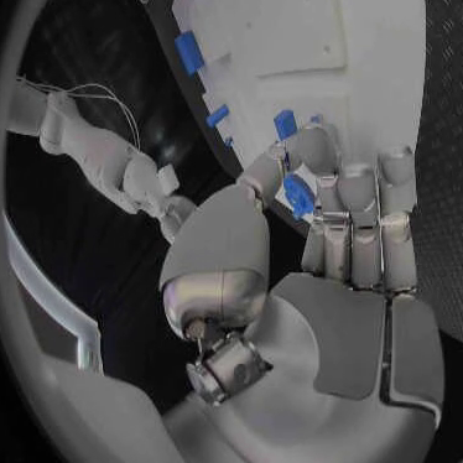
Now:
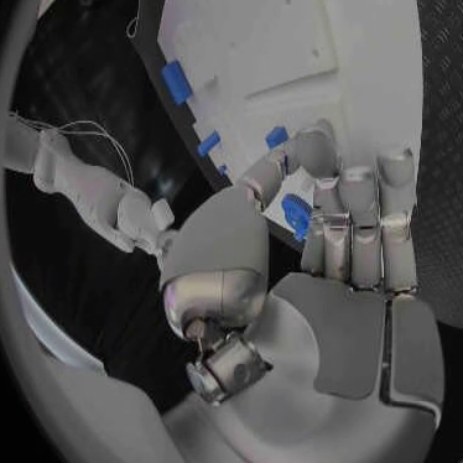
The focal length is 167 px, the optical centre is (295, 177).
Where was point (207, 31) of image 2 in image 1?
[224, 9]
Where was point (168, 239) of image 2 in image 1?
[172, 205]
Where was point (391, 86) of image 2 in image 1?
[395, 91]
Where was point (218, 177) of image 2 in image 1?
[223, 148]
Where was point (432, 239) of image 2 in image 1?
[421, 239]
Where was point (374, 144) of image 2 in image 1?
[374, 141]
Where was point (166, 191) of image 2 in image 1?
[170, 155]
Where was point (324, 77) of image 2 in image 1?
[334, 71]
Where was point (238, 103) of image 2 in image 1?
[249, 81]
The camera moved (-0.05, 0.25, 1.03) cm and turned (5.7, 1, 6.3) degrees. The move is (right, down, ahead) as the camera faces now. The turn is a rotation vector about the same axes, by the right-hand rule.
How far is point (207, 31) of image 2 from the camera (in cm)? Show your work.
Same point in image 1: (224, 9)
Lens distortion: too large to triangulate
Depth ~ 13.3 cm
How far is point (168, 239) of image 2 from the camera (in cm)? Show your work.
Same point in image 1: (172, 205)
Lens distortion: too large to triangulate
Depth ~ 29.3 cm
